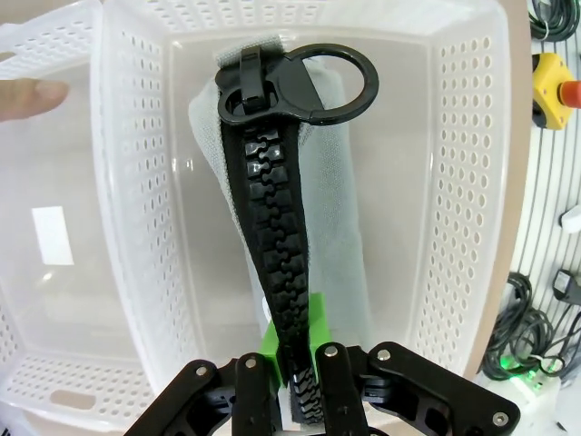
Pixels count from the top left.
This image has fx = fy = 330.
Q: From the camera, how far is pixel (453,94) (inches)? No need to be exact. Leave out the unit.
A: 7
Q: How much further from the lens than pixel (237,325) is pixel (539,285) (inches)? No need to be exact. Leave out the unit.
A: 7
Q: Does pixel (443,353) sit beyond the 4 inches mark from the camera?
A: yes
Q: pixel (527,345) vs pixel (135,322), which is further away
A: pixel (527,345)
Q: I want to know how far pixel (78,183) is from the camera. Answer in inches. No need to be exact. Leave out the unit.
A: 8
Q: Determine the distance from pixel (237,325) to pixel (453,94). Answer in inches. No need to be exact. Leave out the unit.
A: 9
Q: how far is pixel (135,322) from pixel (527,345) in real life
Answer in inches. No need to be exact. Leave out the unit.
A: 24
